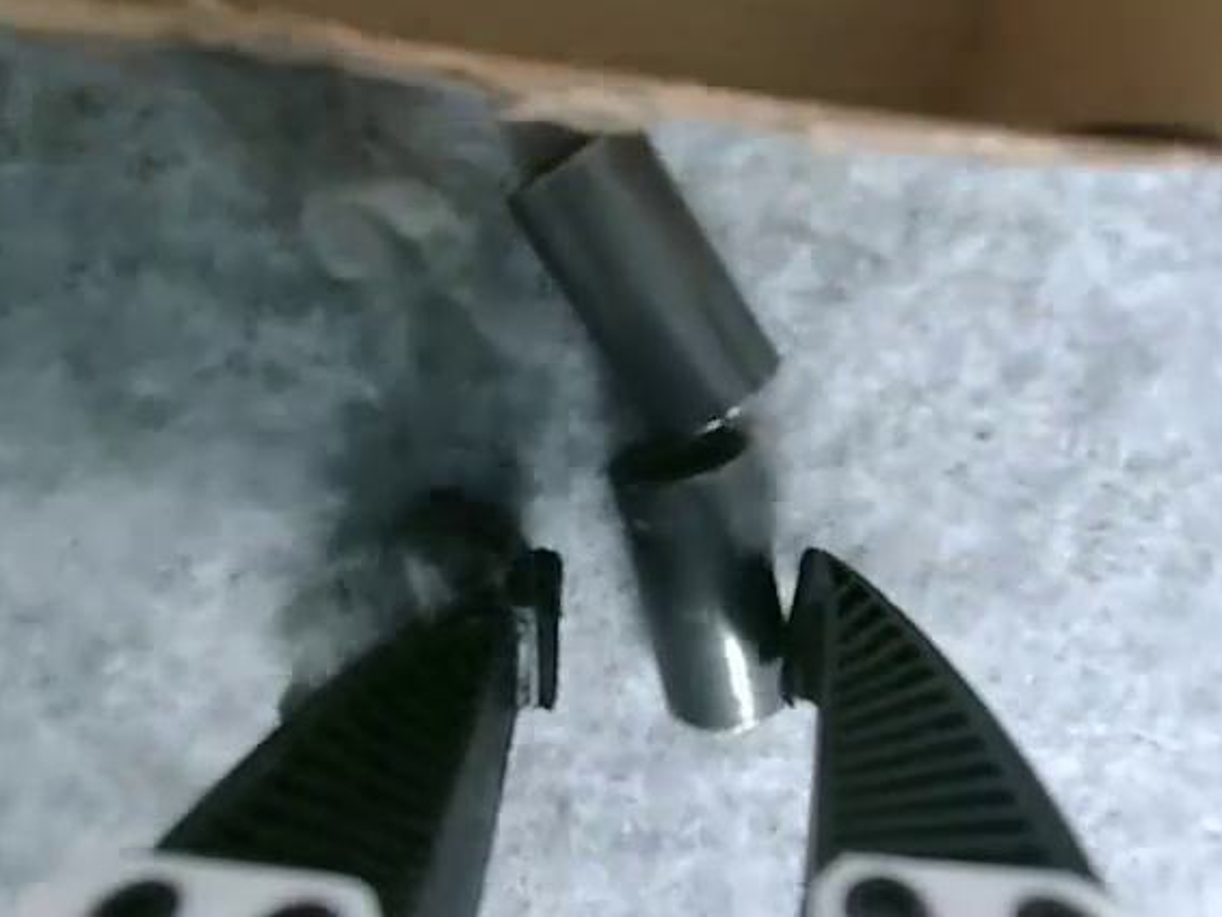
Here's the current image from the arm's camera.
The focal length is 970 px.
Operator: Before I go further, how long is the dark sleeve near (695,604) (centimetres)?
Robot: 3.8 cm.
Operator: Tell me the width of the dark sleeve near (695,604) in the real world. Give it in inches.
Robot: 0.7 in.
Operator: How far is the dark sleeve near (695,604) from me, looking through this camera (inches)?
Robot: 4.7 in.
